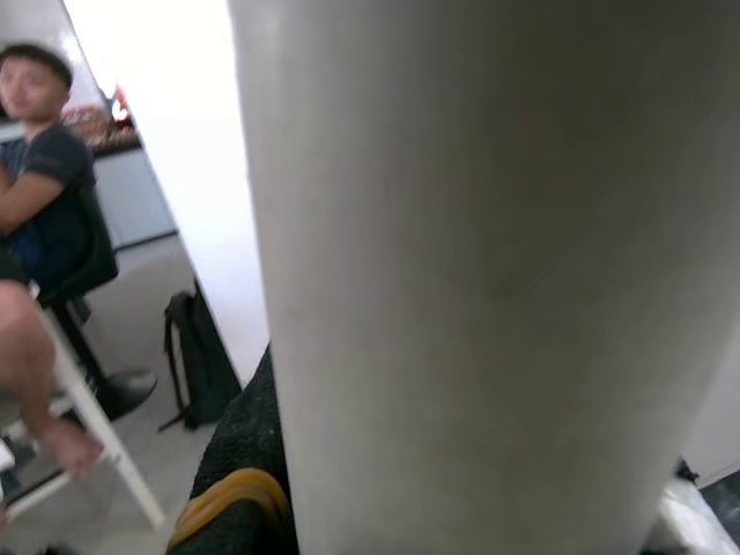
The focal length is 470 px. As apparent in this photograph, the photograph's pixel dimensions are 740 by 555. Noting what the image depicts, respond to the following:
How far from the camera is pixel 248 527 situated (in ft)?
0.197

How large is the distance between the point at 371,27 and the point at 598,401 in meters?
0.045

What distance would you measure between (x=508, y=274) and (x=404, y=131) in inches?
0.68

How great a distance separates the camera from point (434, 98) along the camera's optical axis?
4.2cm

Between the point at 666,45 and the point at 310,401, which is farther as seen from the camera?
the point at 310,401

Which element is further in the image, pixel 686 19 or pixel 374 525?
pixel 374 525

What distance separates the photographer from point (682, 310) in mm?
49

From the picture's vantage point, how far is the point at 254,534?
0.198 ft

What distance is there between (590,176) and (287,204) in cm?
3.2

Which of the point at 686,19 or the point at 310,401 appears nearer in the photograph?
the point at 686,19

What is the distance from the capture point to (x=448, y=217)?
46mm

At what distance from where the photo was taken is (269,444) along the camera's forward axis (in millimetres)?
68

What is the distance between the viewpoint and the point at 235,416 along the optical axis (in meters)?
0.074

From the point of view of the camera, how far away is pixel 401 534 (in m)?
0.060

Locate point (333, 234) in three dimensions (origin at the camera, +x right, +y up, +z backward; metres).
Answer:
(-0.004, 0.005, -0.051)

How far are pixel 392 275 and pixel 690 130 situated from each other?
0.030 meters

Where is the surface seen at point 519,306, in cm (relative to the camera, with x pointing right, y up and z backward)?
(1.5, -0.3, -4.7)
